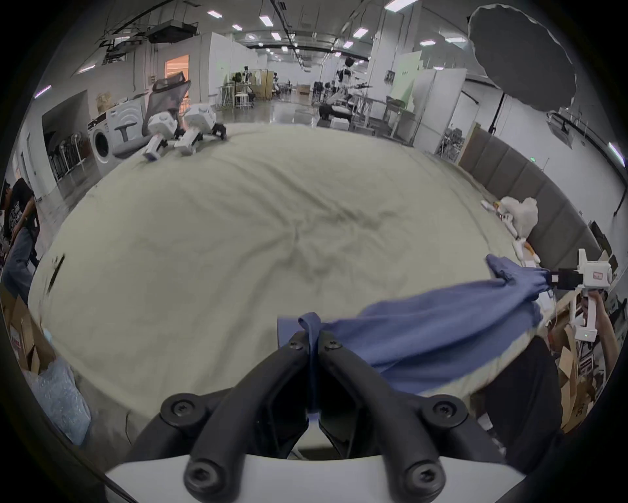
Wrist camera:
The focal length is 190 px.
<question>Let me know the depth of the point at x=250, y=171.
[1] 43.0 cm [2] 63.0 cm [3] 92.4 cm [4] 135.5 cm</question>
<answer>1</answer>
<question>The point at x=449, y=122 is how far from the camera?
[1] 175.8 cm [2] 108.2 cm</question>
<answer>1</answer>
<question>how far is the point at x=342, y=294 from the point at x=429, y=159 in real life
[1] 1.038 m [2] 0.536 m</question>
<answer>1</answer>
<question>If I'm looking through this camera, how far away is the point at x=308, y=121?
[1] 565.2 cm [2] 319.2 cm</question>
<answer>2</answer>
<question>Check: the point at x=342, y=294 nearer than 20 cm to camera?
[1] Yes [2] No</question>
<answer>2</answer>
